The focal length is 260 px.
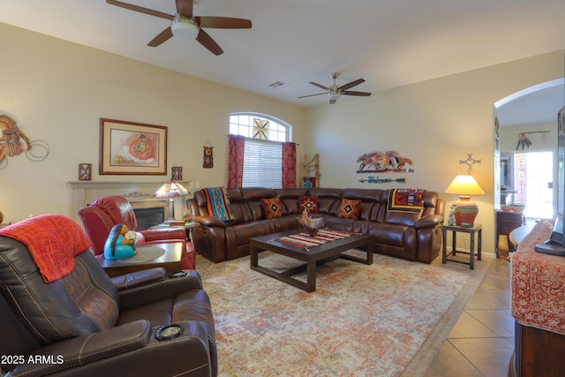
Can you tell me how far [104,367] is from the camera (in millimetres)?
950

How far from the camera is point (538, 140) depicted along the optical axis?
6.92 meters

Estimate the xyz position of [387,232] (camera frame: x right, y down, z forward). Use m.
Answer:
(1.61, 0.67, 3.96)

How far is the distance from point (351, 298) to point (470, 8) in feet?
10.3

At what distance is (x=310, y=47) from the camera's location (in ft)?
11.4

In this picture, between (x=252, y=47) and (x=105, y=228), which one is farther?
(x=252, y=47)

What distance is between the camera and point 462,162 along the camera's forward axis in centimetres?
427

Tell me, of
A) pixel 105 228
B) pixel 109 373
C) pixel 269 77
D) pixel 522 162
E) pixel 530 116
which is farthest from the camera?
pixel 522 162

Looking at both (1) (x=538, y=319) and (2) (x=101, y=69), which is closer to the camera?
(1) (x=538, y=319)

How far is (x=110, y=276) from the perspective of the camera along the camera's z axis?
1941mm

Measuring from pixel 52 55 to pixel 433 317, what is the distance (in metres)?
5.16

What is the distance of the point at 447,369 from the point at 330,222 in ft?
10.1

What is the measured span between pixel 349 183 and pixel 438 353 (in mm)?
4188

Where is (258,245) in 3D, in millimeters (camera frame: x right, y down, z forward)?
(-308, 727, 3285)

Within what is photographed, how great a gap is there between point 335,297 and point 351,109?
14.0ft

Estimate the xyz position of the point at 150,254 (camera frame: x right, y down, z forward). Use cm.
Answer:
(-111, 56, 219)

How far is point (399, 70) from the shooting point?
4156mm

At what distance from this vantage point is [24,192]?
10.3 ft

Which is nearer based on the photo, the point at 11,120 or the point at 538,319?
the point at 538,319

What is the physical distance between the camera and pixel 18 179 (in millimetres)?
3098

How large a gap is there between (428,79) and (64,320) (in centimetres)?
550

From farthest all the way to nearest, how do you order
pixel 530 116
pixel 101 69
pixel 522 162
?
pixel 522 162, pixel 530 116, pixel 101 69

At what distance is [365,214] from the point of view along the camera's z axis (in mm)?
4797
